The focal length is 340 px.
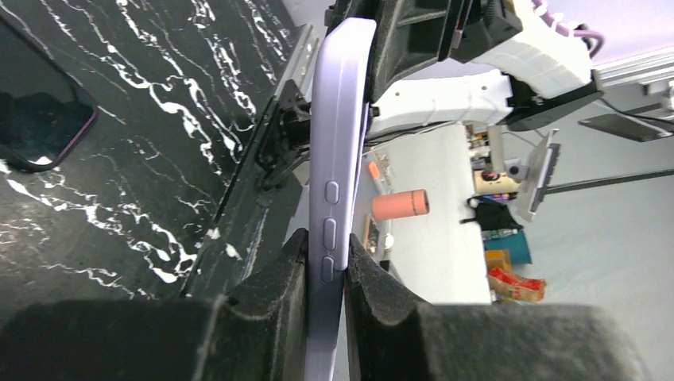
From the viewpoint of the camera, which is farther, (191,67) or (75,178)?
(191,67)

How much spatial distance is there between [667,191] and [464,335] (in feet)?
11.563

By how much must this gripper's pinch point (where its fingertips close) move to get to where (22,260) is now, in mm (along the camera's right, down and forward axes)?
(-197, 26, 70)

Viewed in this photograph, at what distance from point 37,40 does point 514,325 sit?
0.342 meters

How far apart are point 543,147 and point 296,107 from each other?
56.0 centimetres

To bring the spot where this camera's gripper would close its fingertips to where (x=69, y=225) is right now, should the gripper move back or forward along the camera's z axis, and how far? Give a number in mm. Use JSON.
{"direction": "forward", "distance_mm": 98}

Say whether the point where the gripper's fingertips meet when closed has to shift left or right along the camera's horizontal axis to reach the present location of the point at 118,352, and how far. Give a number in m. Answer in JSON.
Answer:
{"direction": "left", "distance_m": 0.016}

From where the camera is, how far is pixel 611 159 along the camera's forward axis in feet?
9.084

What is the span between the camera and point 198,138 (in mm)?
377

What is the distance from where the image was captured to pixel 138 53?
0.326 meters

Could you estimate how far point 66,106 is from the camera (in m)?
0.249

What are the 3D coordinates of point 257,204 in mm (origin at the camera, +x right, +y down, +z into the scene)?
(-97, 14, 456)

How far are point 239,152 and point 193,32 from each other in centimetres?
14.8

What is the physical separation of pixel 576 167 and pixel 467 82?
298.9 centimetres

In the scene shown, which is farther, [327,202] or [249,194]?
[249,194]

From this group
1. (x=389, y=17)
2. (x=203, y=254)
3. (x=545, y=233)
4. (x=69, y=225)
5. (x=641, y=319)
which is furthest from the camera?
(x=545, y=233)

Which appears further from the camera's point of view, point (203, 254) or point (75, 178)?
point (203, 254)

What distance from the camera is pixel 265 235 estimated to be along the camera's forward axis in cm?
45.9

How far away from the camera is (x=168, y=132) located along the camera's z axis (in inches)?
13.48

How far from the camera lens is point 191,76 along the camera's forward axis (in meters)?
0.383

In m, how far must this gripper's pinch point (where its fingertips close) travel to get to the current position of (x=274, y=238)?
0.337

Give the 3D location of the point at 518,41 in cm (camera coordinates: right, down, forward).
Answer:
(17.9, -14.5, 32.4)

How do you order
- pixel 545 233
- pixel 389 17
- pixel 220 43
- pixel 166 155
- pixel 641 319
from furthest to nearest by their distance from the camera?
1. pixel 545 233
2. pixel 641 319
3. pixel 220 43
4. pixel 166 155
5. pixel 389 17

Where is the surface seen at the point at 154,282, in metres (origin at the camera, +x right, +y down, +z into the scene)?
(-0.155, 0.078, 0.301)

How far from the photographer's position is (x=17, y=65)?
0.226 m

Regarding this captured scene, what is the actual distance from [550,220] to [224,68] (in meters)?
2.920

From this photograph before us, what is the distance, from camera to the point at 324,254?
0.329ft
